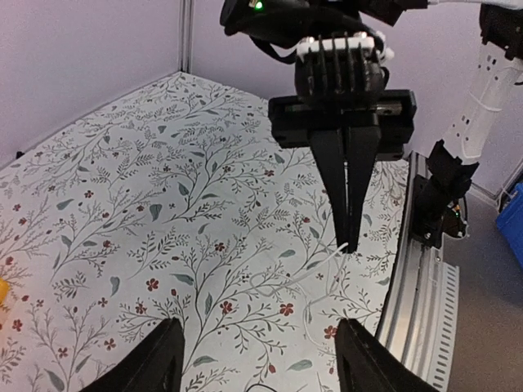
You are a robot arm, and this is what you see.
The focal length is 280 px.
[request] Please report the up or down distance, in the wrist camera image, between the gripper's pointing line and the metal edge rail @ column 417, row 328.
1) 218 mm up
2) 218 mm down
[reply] 2
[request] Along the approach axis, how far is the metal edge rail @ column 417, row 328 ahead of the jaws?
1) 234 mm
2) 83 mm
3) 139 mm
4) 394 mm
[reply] 3
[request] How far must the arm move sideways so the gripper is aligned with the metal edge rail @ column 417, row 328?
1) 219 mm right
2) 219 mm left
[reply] 1
